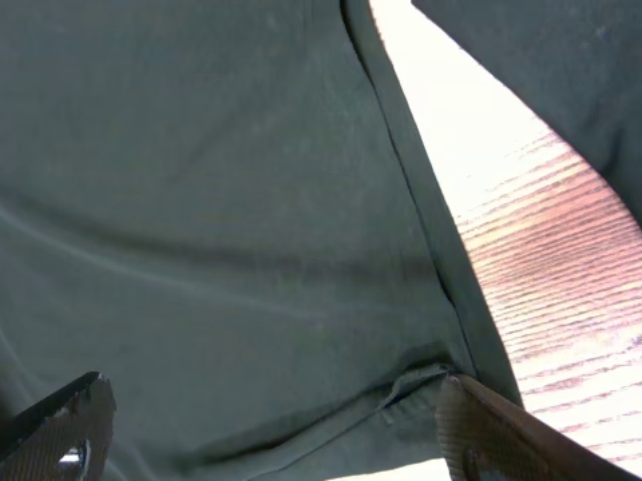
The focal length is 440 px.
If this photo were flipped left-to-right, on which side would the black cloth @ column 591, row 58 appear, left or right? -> Left.
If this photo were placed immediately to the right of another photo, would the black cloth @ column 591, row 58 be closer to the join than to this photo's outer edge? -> No.
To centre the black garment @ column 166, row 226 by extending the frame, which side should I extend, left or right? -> Left.
